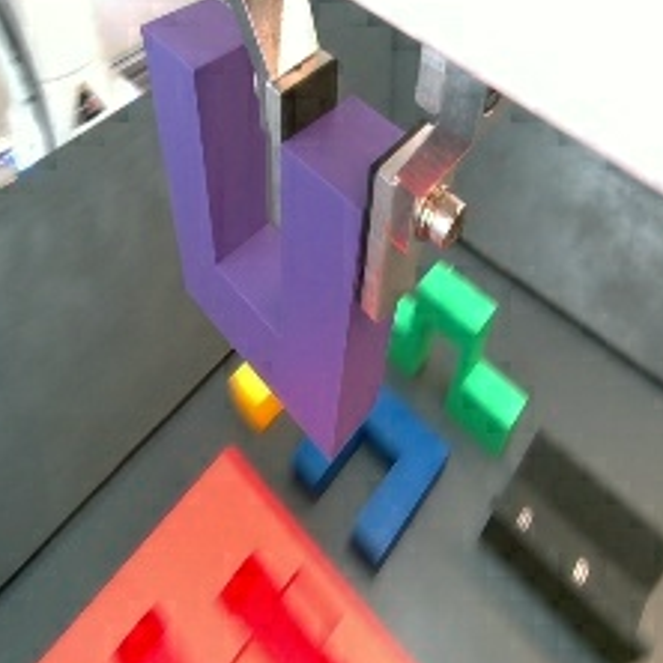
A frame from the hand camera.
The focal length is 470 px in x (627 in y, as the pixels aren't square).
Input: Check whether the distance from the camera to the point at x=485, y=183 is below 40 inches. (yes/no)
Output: yes
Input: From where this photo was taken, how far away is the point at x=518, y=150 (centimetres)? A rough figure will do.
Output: 55 centimetres
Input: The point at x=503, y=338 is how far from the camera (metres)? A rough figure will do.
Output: 0.52 metres
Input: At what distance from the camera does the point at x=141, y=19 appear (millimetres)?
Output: 892 millimetres
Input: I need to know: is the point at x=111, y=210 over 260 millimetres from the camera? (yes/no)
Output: yes
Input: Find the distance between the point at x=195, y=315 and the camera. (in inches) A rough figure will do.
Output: 19 inches
